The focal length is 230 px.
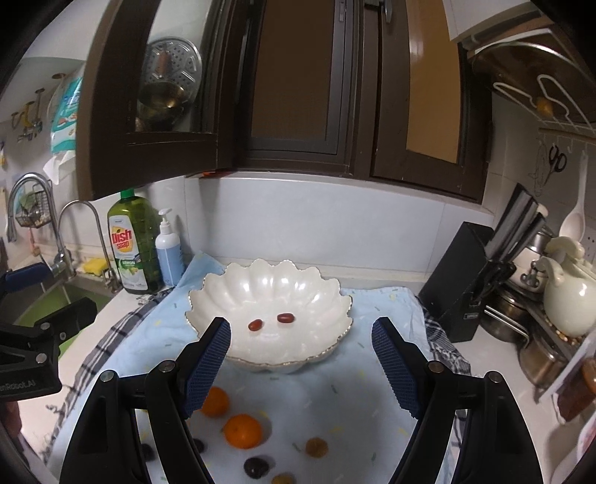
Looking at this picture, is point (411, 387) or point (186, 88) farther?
point (186, 88)

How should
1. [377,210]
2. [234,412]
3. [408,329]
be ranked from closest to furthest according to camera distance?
[234,412] < [408,329] < [377,210]

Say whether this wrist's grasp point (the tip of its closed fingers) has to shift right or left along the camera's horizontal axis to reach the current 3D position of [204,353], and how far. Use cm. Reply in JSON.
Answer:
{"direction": "left", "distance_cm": 4.1}

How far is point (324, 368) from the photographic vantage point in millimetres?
330

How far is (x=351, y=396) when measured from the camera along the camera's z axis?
0.282 meters

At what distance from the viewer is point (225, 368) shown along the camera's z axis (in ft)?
1.029

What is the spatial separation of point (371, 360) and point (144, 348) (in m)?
0.394

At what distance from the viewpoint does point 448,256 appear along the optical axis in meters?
0.403

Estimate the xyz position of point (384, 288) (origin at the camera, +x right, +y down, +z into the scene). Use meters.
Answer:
(0.191, 0.075, 0.502)

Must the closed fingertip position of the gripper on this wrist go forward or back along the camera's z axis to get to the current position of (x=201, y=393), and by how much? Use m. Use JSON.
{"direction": "back", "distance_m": 0.057}

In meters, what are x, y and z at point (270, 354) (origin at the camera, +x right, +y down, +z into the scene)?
(-0.049, 0.158, 0.342)

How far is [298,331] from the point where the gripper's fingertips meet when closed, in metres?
0.285

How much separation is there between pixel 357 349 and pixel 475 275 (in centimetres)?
24.7

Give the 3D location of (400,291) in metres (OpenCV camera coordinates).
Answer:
(0.225, 0.079, 0.482)

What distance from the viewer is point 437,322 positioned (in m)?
0.415

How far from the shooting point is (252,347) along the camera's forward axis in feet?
1.159

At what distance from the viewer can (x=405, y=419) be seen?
0.238 meters

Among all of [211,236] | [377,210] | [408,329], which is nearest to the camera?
[408,329]

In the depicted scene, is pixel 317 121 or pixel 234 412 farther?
pixel 317 121

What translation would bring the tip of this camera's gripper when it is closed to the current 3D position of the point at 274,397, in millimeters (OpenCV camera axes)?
(-38, 162, 149)

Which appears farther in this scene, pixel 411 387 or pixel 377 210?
pixel 377 210

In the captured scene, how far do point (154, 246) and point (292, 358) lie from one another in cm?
38.0

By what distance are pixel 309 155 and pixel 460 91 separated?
0.481m

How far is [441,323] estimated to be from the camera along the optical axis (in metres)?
0.403

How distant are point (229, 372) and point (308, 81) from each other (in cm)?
66.8

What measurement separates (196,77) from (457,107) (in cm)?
63.4

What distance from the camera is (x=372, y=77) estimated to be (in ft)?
1.281
